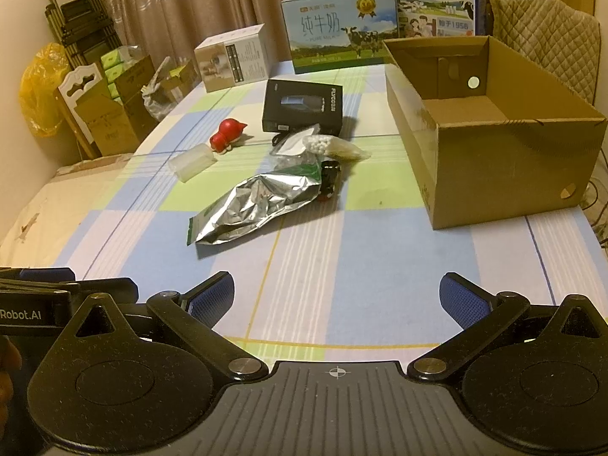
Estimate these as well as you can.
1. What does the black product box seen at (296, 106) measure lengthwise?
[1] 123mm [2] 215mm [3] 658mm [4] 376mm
[1] 123mm
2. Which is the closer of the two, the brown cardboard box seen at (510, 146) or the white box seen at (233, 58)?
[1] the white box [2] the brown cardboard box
[2] the brown cardboard box
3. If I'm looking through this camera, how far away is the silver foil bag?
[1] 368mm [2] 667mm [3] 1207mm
[1] 368mm
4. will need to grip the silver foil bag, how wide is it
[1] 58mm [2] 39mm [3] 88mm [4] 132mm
[1] 58mm
